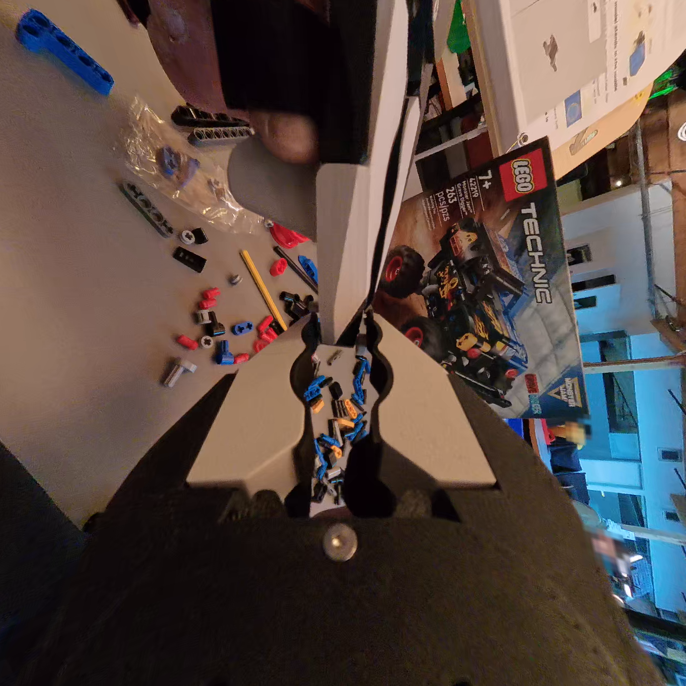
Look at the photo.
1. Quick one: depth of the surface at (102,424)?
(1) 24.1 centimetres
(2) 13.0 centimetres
(2)
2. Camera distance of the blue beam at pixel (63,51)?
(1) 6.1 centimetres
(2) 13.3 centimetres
(2)
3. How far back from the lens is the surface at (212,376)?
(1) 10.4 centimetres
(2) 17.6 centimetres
(2)
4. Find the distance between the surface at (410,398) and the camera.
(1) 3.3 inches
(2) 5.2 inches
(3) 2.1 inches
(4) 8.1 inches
(1)
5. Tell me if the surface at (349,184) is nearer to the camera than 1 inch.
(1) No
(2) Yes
(1)
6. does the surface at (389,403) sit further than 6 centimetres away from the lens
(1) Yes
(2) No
(1)
